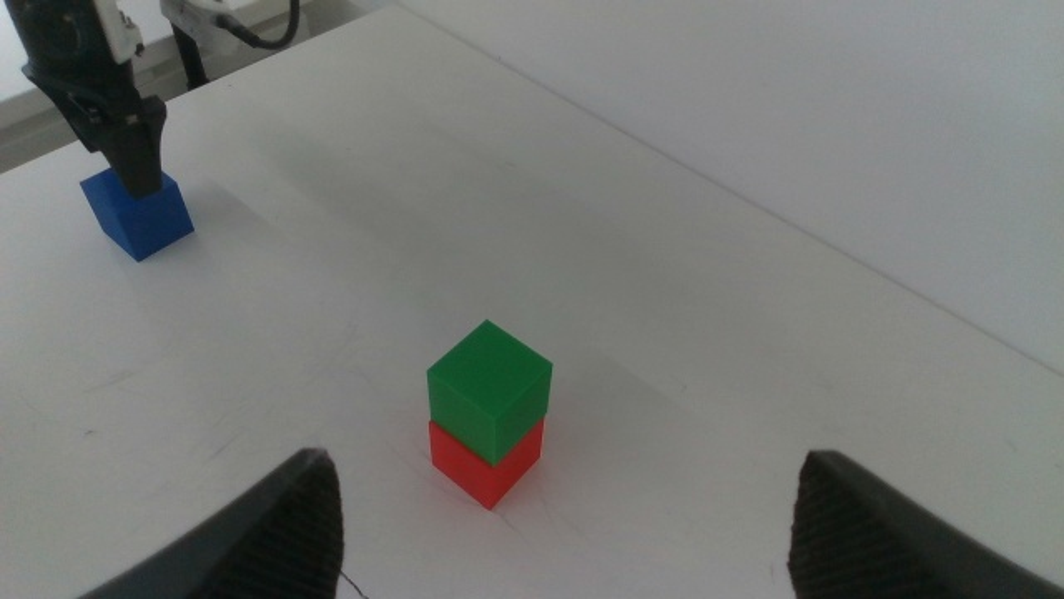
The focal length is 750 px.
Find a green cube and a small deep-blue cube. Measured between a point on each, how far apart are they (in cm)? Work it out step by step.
Green cube: at (489, 380), depth ≈ 41.2 cm
Small deep-blue cube: at (145, 223), depth ≈ 57.2 cm
Difference across the image ≈ 28.7 cm
Depth difference = 57.2 - 41.2 = 16.0 cm
Straight-line distance = √(difference across the image² + depth difference²) = √(28.7² + 16.0²) = 32.9 cm
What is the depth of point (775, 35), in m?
0.59
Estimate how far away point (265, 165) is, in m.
0.66
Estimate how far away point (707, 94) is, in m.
0.66
